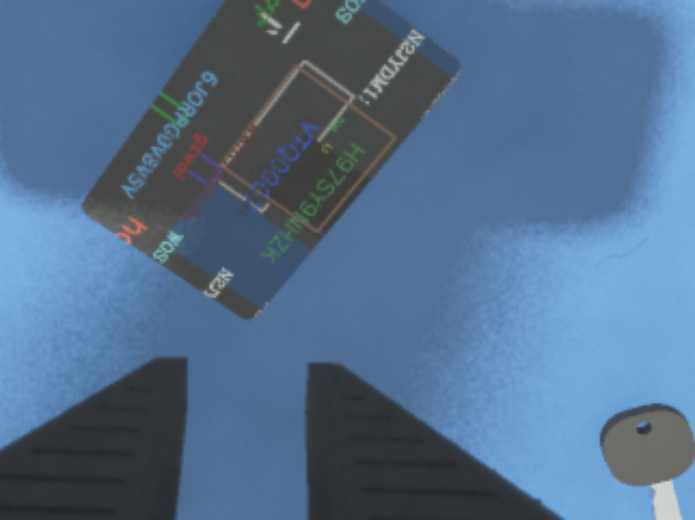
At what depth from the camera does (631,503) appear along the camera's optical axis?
257 mm

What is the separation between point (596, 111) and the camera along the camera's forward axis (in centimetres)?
20.6

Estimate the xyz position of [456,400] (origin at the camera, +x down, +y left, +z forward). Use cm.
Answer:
(3.7, -2.8, 24.0)

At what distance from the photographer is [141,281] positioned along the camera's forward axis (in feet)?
0.73

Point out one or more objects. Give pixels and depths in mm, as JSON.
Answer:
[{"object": "card", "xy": [270, 128], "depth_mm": 203}, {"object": "key", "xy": [652, 464], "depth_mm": 247}]

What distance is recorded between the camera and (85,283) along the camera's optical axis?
221mm

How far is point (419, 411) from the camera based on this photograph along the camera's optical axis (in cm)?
24.1

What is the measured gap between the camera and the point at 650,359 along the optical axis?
0.776 feet

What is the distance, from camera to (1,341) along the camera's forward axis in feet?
0.75

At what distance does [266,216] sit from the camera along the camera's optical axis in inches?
8.41
